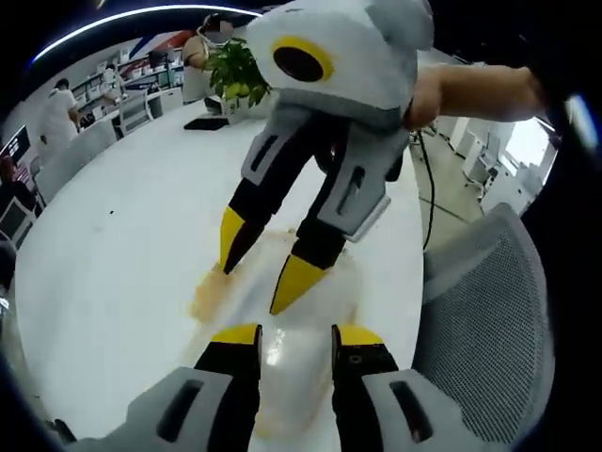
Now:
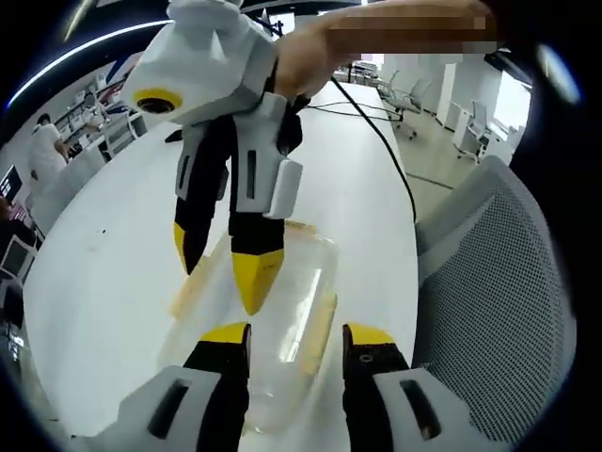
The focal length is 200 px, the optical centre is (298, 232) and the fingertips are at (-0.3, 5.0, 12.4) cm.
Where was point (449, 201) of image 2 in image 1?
[460, 236]
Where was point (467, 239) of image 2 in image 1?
[470, 275]
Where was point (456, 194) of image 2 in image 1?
[468, 231]
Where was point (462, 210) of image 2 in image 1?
[470, 247]
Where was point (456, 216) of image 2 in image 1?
[464, 251]
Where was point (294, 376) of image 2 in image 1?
[310, 381]
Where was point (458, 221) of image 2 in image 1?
[464, 256]
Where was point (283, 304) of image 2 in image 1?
[305, 312]
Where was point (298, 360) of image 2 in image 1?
[314, 366]
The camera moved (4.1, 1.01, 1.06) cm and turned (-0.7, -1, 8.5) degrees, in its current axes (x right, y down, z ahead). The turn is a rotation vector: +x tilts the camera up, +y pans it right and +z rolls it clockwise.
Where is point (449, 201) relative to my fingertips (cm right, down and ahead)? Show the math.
Same point in image 1: (460, 236)
Lens distortion: too large to triangulate
Depth ≈ 21.9 cm
Right of the camera ≈ 21.3 cm
Down from the camera ≈ -4.4 cm
From the fingertips = (right, down, depth) - fingertips = (21.3, -4.4, 21.9) - (-0.3, 5.0, 12.4) = (21.6, -9.4, 9.5) cm
Between the fingers? no
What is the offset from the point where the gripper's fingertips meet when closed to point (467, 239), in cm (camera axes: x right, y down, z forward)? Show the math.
Same point in image 1: (470, 275)
Lens distortion: too large to triangulate
Depth ≈ 18.8 cm
Right of the camera ≈ 21.8 cm
Down from the camera ≈ 0.9 cm
From the fingertips = (right, down, depth) - fingertips = (21.8, 0.9, 18.8) - (-0.3, 5.0, 12.4) = (22.1, -4.1, 6.4) cm
Between the fingers? no
